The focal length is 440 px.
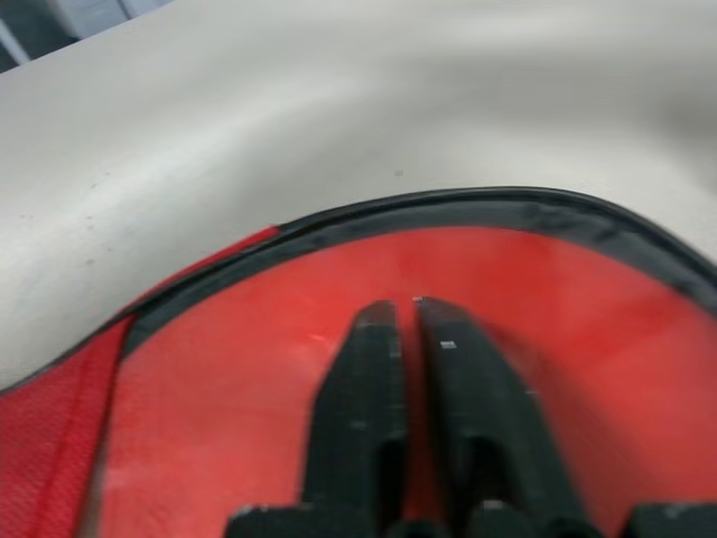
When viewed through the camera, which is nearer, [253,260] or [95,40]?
[253,260]

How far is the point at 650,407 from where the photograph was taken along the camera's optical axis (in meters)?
0.09

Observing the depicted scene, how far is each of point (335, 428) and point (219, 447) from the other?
0.05 m

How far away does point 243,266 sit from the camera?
0.13m

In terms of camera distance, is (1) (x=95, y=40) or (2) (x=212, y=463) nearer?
(2) (x=212, y=463)

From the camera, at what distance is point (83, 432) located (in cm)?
10.7

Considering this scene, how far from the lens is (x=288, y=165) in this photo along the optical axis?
219 mm

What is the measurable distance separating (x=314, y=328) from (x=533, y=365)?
53mm

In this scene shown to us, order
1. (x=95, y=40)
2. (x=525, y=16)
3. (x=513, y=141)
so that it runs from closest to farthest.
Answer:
(x=513, y=141), (x=525, y=16), (x=95, y=40)

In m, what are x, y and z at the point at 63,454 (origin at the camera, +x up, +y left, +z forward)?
(-0.044, 0.069, 0.103)

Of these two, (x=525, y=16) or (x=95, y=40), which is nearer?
(x=525, y=16)

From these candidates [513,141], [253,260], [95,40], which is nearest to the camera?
[253,260]

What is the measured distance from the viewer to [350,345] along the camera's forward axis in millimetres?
82

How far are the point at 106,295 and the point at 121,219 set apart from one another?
5.3 centimetres

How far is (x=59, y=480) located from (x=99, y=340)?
3.8 cm

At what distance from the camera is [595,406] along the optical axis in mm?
95

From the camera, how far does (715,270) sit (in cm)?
11.3

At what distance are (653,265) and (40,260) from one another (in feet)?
0.80

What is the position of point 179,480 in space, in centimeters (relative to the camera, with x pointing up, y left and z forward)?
(-4.8, 4.0, 10.0)

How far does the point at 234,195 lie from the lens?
0.691ft

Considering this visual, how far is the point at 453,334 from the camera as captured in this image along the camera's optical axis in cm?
8.2

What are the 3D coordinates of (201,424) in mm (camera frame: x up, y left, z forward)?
(-37, 37, 106)

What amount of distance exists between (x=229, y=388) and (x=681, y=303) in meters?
0.11
